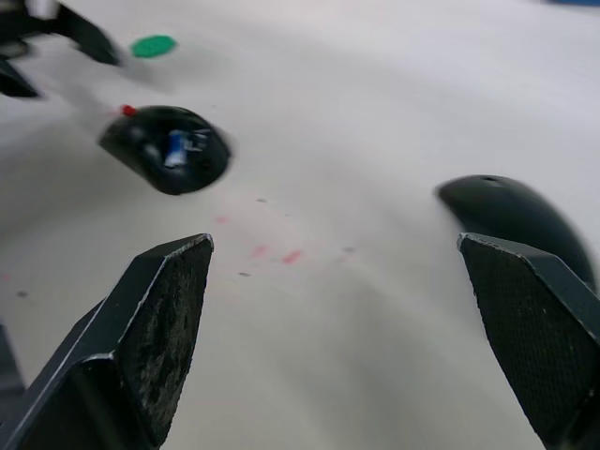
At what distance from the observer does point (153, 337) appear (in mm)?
64

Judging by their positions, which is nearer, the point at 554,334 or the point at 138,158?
the point at 554,334

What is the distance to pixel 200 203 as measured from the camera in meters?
0.247

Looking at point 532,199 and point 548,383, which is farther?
point 532,199

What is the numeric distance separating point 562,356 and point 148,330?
0.071 meters

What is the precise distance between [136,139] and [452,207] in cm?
21.0

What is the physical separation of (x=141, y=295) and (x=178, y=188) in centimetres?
19.8

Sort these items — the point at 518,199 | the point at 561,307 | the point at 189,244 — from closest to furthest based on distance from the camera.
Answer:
1. the point at 561,307
2. the point at 189,244
3. the point at 518,199

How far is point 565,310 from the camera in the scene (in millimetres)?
61

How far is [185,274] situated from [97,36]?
33.0 cm

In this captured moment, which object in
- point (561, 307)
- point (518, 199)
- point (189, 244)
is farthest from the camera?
point (518, 199)

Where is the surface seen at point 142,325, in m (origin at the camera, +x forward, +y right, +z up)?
(0.061, -0.026, -0.018)

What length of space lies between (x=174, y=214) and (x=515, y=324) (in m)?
0.212

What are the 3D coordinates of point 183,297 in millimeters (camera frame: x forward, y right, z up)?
(78, -25, -17)

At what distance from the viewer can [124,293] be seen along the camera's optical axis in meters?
0.063

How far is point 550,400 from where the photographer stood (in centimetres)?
6.5

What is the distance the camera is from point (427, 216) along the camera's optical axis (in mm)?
222

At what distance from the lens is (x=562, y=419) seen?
0.203 feet

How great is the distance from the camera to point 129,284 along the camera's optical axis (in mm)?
65

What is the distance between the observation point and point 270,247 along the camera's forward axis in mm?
217

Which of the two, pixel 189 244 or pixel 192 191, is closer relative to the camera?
pixel 189 244

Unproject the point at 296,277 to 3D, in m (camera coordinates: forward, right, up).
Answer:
(0.202, -0.002, -0.031)
